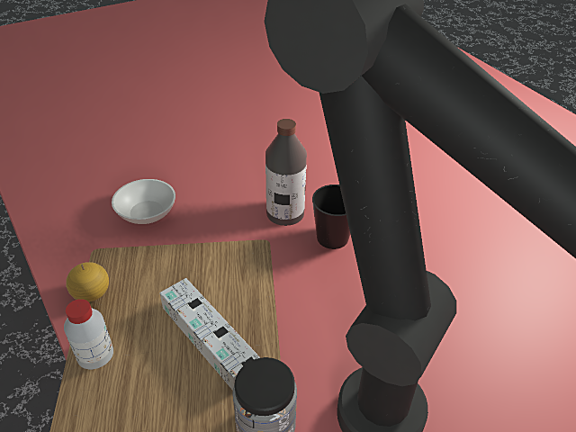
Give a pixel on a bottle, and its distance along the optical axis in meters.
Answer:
[87,335], 0.742 meters

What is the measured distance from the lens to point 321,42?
403 millimetres

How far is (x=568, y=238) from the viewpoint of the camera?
0.43 meters

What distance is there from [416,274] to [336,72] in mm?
222

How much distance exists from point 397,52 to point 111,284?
0.65 metres

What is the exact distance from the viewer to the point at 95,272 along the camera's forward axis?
0.85 m

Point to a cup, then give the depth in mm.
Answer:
(328, 224), 914 mm

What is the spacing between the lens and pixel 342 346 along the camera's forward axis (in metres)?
0.82

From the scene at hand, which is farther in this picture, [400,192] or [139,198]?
[139,198]

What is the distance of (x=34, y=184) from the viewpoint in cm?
107.6

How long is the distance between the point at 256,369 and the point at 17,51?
117.8cm

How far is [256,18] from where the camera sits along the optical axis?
5.379 ft

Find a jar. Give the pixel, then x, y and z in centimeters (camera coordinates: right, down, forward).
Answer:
(265, 397), at (-2.6, 20.5, 64.4)

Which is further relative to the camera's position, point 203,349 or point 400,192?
point 203,349

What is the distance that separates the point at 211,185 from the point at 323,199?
239mm

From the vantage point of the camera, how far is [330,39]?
15.65 inches

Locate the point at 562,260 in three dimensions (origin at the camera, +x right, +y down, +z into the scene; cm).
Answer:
(46.8, 7.6, 94.7)

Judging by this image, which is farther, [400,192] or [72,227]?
[72,227]

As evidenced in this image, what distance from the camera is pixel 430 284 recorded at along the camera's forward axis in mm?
593

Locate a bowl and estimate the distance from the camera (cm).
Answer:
[144,201], 104.0 cm

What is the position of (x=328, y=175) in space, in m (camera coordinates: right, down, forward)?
(0.080, -0.080, 1.111)
